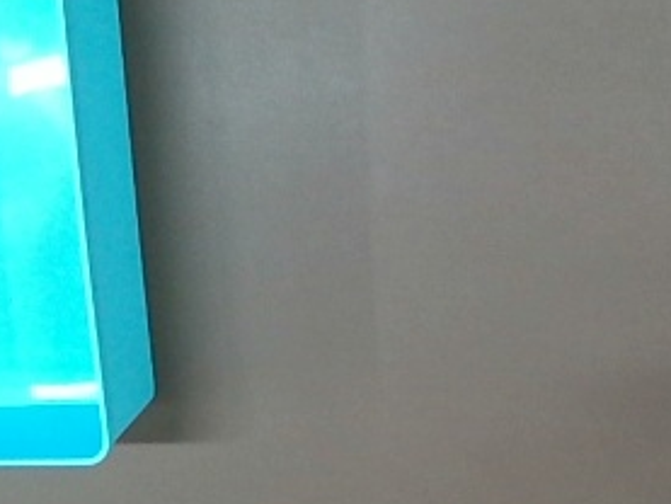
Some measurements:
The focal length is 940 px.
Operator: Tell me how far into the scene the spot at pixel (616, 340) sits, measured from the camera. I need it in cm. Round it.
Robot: 62 centimetres
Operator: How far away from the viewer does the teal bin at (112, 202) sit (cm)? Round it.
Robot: 62 centimetres
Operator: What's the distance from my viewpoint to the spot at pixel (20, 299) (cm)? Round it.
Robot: 70 centimetres
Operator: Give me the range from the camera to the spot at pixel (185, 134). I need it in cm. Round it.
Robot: 66 centimetres
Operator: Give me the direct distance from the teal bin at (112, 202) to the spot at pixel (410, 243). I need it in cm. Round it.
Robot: 19 centimetres
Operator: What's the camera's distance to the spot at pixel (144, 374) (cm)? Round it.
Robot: 67 centimetres
